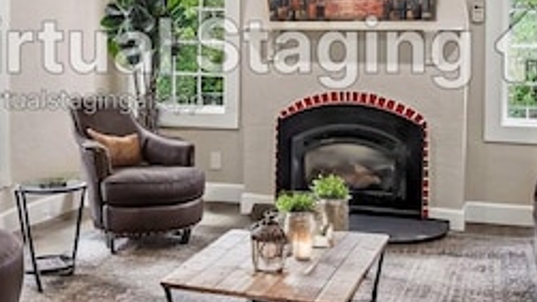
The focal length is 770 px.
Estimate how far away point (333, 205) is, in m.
3.859
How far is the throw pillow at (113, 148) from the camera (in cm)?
531.2
